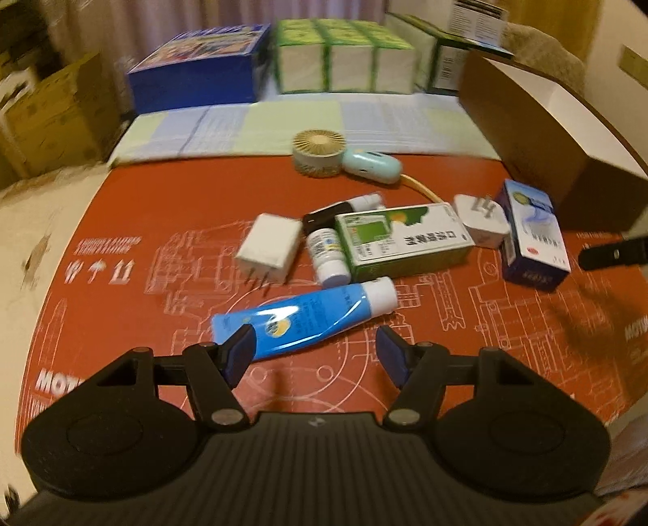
* **far object the green-white box at pixel (400, 239) vs the red printed mat at pixel (141, 211):** The red printed mat
* **the green-white box at pixel (400, 239) aperture needed:** 6cm
* **estimated width of the white charger at pixel (269, 247):** 5cm
* **the white cap at pixel (382, 296) - width:** 2cm
* **range the white charger at pixel (269, 247) to the small white bottle at pixel (328, 254):** 5cm
* **lens-to-white charger at pixel (269, 247) distance:** 24cm
